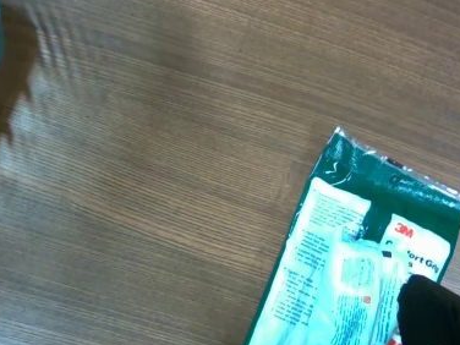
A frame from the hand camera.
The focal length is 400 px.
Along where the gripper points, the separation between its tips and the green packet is 0.20 m.
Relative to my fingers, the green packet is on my right.
